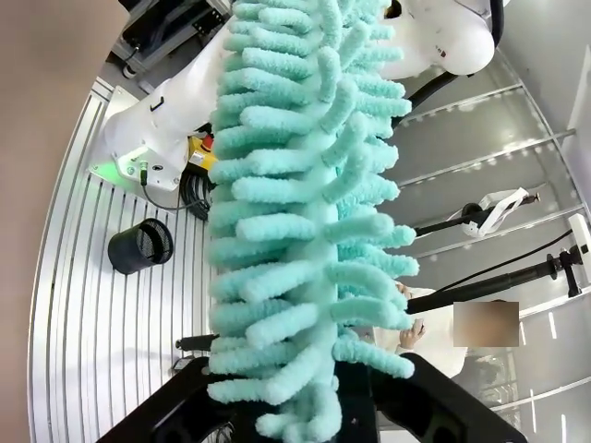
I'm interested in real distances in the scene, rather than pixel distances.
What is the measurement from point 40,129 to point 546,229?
2.324 meters

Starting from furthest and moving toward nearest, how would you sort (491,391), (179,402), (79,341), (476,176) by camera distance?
1. (476,176)
2. (491,391)
3. (79,341)
4. (179,402)

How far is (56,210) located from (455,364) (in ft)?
4.798

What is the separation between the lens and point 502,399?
1.637 m

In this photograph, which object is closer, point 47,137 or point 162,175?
point 47,137

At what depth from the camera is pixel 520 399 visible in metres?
1.581

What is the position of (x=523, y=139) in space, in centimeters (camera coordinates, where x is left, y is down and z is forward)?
(-147.8, -65.9, 182.7)

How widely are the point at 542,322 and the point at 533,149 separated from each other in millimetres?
1118

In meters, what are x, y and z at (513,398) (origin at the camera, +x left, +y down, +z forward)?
(-1.308, 0.990, 1.604)

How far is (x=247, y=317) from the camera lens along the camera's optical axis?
9.0 cm

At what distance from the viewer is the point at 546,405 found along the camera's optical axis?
4.864 feet

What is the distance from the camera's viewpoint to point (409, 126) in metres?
2.227

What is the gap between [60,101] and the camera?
15.33 inches

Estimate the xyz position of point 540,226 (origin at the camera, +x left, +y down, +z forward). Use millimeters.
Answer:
(-1487, -73, 1714)

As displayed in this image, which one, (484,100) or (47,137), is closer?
(47,137)

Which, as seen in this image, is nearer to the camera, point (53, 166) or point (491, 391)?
point (53, 166)

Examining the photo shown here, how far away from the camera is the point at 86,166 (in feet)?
1.751

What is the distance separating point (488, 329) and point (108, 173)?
1.336 m

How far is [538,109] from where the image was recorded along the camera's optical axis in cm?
180.1

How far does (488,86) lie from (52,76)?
251.1cm

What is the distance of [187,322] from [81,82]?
1.704 feet

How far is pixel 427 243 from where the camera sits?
202.7cm

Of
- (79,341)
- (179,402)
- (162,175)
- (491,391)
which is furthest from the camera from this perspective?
(491,391)
